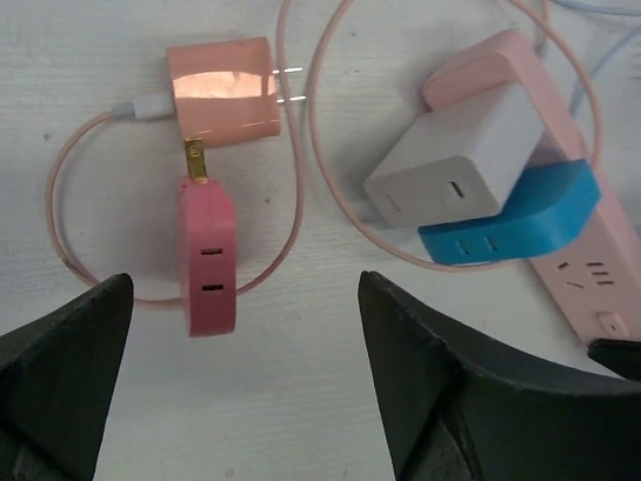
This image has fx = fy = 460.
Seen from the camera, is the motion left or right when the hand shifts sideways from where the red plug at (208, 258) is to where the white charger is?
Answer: right
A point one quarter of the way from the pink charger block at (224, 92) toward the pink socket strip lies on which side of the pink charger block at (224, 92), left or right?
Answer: right
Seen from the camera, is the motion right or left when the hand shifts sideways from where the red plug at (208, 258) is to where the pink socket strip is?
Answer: right
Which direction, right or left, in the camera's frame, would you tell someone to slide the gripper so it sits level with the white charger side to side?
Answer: right
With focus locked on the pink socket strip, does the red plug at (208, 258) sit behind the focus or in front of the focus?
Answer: in front of the focus
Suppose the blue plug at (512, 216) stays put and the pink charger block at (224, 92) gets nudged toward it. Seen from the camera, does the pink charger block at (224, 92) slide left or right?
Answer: right
